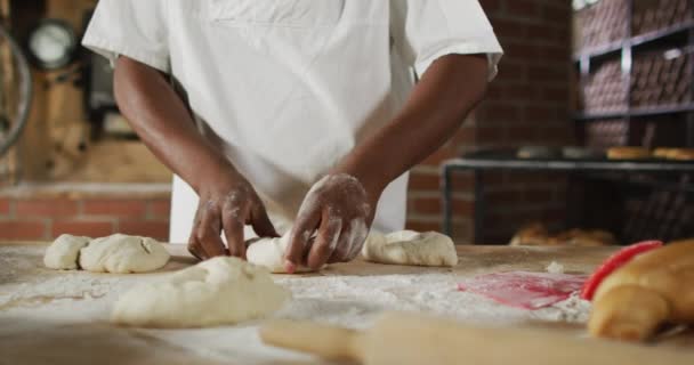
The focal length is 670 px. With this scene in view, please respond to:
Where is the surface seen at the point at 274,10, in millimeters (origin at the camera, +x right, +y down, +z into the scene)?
(-124, -294, 1144)

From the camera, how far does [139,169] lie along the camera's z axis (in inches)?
127

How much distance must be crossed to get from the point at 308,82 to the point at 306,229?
1.35ft

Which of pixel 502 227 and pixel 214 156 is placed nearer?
pixel 214 156

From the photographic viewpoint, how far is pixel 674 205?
342 centimetres

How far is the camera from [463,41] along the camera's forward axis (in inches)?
43.3

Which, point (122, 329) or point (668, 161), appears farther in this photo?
point (668, 161)

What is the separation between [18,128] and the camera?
2.92 m

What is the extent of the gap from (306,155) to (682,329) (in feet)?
2.27

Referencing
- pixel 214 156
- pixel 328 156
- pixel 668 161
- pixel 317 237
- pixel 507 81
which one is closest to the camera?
pixel 317 237

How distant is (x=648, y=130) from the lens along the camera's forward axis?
3.66 metres

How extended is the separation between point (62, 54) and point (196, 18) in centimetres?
235

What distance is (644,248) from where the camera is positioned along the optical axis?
26.6 inches

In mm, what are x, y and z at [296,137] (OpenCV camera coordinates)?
(-88, -78, 1153)

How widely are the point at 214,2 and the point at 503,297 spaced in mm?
739

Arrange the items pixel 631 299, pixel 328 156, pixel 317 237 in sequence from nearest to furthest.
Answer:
pixel 631 299, pixel 317 237, pixel 328 156

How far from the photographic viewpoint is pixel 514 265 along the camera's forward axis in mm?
924

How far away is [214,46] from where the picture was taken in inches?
46.1

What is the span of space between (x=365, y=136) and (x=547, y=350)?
834 mm

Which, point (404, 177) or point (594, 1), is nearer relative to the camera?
point (404, 177)

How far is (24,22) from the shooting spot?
130 inches

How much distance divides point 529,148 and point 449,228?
1.72 feet

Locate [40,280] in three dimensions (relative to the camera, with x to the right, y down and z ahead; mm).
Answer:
(-372, 119, 813)
